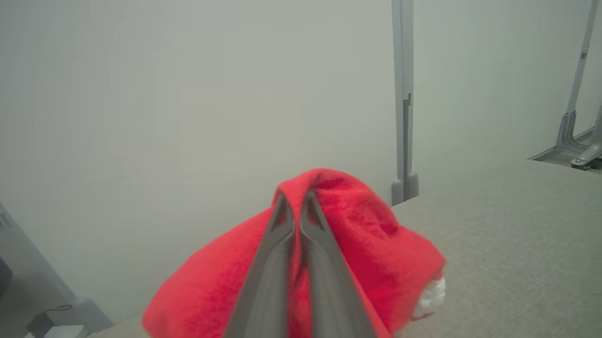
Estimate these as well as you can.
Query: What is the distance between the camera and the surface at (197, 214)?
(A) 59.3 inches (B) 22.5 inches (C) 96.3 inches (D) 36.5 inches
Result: (B) 22.5 inches
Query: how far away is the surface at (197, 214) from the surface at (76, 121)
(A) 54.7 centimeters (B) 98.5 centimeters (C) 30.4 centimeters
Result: (C) 30.4 centimeters
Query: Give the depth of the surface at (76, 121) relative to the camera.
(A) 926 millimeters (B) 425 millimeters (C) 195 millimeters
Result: (B) 425 millimeters
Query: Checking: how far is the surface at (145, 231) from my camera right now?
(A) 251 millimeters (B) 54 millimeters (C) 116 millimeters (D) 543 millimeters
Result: (D) 543 millimeters
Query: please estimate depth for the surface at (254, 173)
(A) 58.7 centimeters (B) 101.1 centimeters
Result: (A) 58.7 centimeters
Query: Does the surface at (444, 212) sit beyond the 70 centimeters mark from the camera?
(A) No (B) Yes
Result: (A) No
